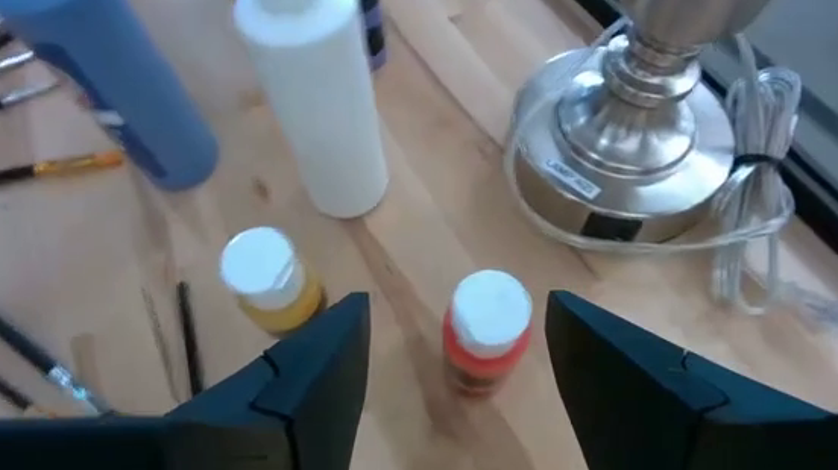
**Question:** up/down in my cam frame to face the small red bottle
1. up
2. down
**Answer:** 2.

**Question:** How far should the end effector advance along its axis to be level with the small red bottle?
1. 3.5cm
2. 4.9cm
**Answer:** 2.

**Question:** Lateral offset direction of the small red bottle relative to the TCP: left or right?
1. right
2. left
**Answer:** 1.

